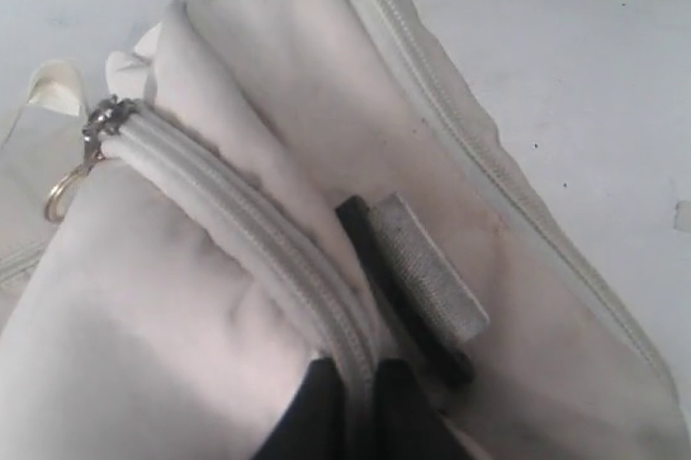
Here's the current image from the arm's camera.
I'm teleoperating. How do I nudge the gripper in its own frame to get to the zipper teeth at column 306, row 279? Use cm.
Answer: 1.0 left, then 2.1 up, then 1.2 forward
